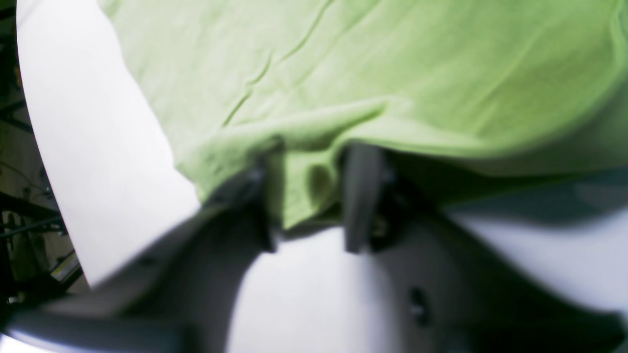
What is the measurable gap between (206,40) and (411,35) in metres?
0.138

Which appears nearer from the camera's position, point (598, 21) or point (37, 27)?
point (598, 21)

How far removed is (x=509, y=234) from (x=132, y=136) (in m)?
0.284

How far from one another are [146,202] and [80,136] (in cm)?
13.7

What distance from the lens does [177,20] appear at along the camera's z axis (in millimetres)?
194

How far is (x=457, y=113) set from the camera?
0.358 ft

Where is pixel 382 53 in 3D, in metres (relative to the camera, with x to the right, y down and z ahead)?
(0.029, -0.059, 0.124)

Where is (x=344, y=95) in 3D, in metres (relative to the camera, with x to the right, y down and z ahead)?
(0.012, -0.042, 0.134)

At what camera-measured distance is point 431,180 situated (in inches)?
4.55

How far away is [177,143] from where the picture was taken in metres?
0.206

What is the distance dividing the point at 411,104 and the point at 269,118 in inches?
3.17

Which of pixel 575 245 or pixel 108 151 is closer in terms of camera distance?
pixel 575 245

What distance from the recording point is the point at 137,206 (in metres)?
0.245

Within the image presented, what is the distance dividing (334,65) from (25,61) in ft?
1.542

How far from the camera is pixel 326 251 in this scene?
152 millimetres

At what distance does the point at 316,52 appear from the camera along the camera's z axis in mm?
140

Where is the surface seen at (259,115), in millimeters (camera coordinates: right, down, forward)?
(-37, -39, 163)

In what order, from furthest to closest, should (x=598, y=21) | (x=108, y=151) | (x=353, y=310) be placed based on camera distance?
1. (x=108, y=151)
2. (x=353, y=310)
3. (x=598, y=21)

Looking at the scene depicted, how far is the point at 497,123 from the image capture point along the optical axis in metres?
0.104

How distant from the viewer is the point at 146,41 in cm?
21.3

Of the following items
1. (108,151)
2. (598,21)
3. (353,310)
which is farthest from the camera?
(108,151)

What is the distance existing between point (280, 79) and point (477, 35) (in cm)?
9.8

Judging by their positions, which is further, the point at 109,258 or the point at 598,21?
the point at 109,258
